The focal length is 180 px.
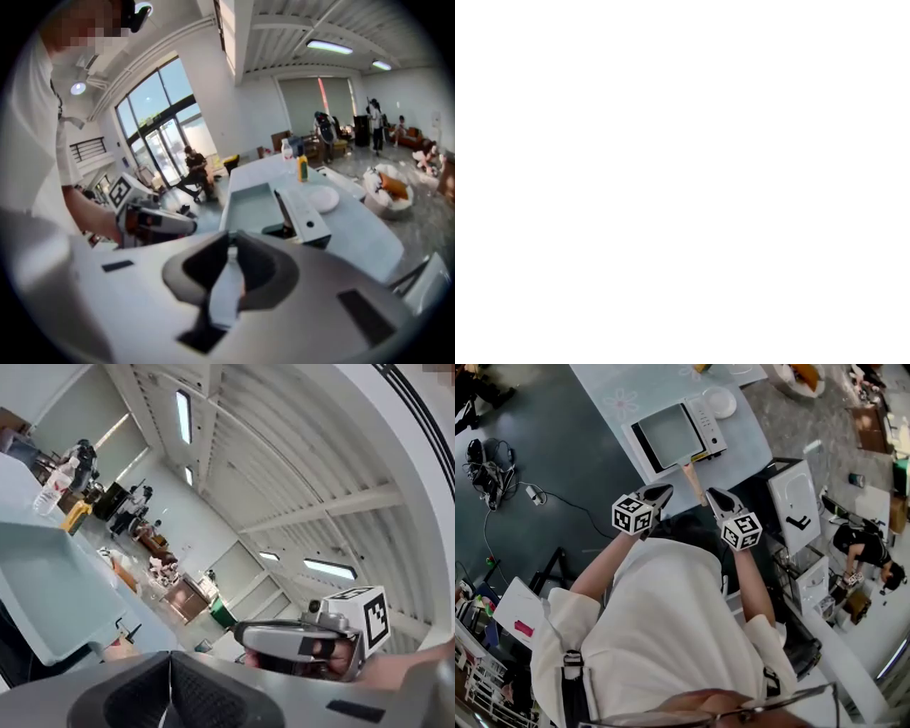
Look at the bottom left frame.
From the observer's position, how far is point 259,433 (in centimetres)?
222.6

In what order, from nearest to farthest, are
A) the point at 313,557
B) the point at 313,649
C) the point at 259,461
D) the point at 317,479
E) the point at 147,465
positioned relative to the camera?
the point at 313,649 → the point at 317,479 → the point at 259,461 → the point at 313,557 → the point at 147,465

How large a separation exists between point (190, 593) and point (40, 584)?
11.046 ft

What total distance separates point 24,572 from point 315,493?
2.742 meters

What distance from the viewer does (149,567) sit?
4.029m

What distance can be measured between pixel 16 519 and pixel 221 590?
17.003ft

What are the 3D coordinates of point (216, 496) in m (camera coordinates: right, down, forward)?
(-0.254, -1.391, 4.920)

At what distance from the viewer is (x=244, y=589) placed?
5385 millimetres

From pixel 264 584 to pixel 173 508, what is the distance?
352.4 cm

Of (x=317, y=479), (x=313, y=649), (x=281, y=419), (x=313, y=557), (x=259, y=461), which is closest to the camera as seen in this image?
(x=313, y=649)

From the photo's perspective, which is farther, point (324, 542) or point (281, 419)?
point (324, 542)

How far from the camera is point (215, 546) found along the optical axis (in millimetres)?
5068

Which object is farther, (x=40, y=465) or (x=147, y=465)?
(x=147, y=465)

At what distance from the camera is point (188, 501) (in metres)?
4.782

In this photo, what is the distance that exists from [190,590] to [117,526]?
7.693 ft

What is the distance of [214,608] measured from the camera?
558.3cm

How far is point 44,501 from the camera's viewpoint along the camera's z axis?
0.376m

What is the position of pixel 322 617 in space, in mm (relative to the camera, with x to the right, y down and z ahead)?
(117, 80, 203)

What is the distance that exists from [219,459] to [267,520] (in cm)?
168.5

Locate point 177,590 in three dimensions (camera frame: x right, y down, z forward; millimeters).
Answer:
(-971, 886, 3336)

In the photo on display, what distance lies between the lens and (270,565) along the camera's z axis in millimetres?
5361

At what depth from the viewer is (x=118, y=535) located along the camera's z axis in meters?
3.961

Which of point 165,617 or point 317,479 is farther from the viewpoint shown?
point 165,617
